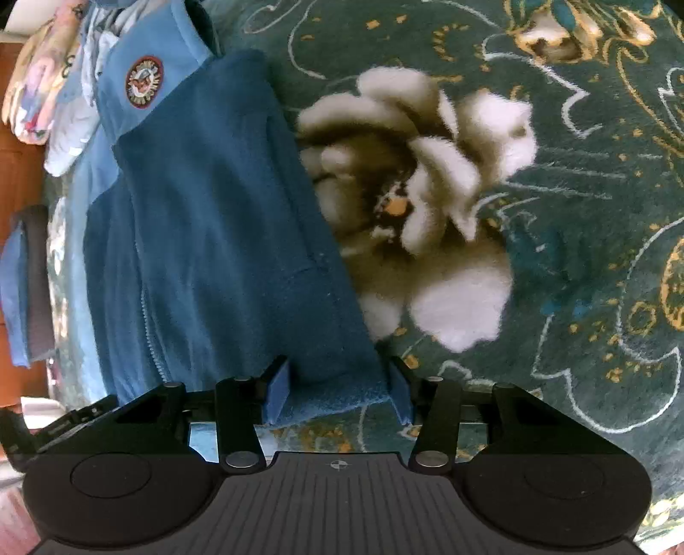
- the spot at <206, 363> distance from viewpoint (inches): 7.5
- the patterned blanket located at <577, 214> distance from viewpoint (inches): 4.4
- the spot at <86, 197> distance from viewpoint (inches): 16.9
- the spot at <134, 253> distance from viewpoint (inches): 10.7
